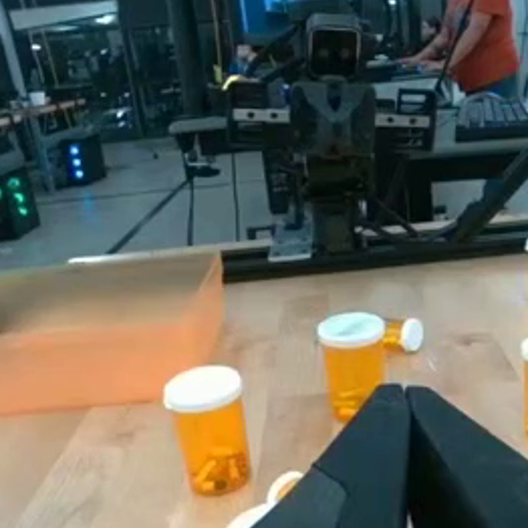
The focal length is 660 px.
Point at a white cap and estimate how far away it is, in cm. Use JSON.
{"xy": [206, 387], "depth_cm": 37.6}
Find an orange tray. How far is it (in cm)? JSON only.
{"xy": [67, 337], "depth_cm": 48.0}
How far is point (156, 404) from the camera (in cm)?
50.0
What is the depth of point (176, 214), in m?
4.50
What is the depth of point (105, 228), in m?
4.47
